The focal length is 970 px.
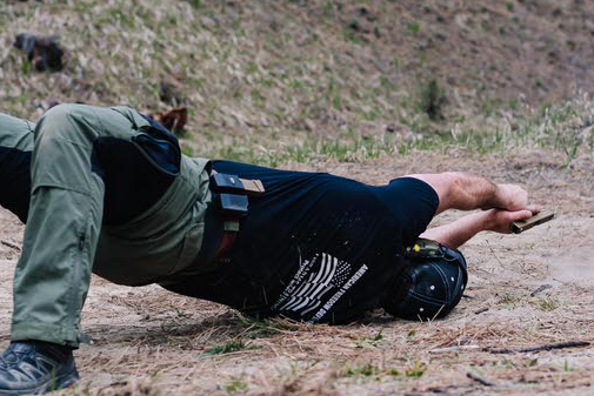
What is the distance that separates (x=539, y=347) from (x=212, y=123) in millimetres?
8777

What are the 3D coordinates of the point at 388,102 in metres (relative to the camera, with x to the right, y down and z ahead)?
(1.32, -1.37, 14.01)

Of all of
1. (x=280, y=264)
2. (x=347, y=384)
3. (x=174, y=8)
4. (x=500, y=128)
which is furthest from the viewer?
(x=174, y=8)

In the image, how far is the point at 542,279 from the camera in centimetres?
466

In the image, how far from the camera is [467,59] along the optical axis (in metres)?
15.9

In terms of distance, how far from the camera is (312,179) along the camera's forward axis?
3679 mm

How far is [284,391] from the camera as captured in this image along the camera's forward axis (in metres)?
2.60

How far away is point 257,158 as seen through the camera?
9081 millimetres

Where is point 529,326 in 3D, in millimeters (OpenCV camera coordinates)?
(863, 475, 3588)

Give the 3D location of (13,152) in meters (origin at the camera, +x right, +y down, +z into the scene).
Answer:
(-1.00, -0.16, 3.43)

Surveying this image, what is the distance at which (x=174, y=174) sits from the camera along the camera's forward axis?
131 inches

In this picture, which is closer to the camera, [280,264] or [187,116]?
[280,264]

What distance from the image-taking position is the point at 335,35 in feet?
50.2

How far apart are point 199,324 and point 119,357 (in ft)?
1.98

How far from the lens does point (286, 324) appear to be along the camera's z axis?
12.3 ft

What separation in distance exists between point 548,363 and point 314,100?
10540 mm

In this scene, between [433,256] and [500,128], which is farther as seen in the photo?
[500,128]

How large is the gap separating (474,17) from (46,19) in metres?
7.76

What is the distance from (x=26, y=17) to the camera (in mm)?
12660

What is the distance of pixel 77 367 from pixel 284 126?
30.6 ft

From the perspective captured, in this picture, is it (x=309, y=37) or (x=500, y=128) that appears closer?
(x=500, y=128)

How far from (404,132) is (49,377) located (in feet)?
33.3

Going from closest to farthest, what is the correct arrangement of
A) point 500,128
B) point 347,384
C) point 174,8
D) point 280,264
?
point 347,384
point 280,264
point 500,128
point 174,8
